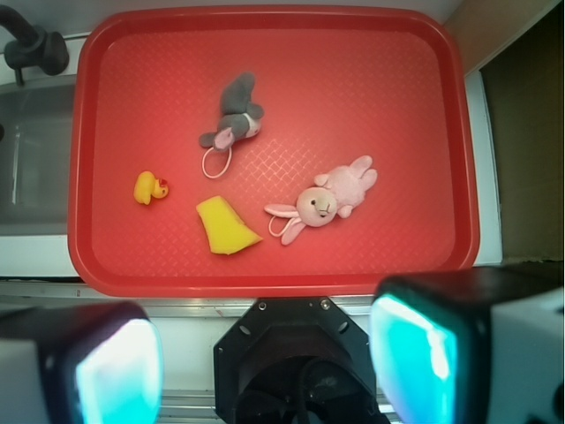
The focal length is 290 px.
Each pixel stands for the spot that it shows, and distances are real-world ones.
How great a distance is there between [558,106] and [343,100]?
0.192 m

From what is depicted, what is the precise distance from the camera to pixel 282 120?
29.7 cm

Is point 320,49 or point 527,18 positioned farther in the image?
point 320,49

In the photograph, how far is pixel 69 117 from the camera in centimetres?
29.6

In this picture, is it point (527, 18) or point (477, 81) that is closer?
point (527, 18)

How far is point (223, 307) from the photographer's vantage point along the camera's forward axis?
279 mm

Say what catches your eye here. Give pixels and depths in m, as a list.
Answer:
- pink rabbit (327, 198): 0.256 m
- sponge (225, 225): 0.261 m
- yellow duck (150, 187): 0.268 m
- grey mouse (235, 116): 0.260 m

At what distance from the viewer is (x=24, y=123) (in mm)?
296

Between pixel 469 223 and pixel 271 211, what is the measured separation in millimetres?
199

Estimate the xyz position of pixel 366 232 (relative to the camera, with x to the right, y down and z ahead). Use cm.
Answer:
(9.8, 1.6, 28.9)

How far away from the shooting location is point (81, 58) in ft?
0.949

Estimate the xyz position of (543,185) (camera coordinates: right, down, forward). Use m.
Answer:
(0.255, -0.029, 0.246)

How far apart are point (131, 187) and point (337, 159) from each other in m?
0.209

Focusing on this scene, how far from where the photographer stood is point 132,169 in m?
0.290

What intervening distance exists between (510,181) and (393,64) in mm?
174

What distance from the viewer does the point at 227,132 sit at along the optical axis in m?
0.254

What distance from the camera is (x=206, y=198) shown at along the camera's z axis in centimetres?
28.9
